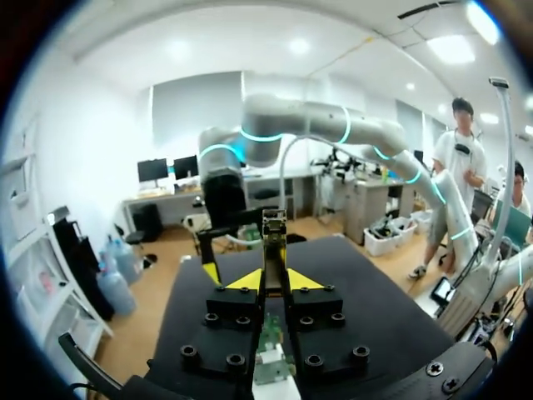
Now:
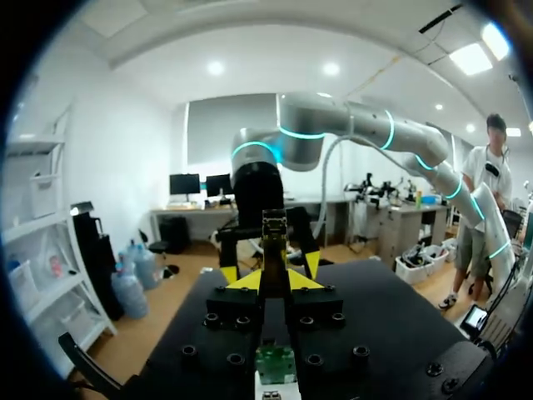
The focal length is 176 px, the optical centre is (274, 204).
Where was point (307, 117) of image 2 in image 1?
[266, 123]
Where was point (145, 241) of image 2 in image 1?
[121, 234]
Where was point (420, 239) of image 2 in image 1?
[387, 212]
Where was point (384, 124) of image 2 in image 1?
[340, 123]
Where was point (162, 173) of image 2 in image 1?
[131, 162]
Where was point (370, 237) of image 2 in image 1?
[337, 208]
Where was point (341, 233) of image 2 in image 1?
[309, 206]
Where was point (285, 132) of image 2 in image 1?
[246, 135]
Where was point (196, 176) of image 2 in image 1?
[164, 160]
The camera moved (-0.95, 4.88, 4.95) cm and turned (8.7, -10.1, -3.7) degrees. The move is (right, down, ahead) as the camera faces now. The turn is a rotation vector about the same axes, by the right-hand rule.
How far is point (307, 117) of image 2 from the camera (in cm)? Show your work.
In image 1: (266, 123)
Lens distortion: too large to triangulate
Estimated depth ≈ 28.9 cm
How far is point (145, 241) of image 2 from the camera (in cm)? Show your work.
In image 1: (121, 234)
Lens distortion: too large to triangulate
Estimated depth ≈ 151.0 cm
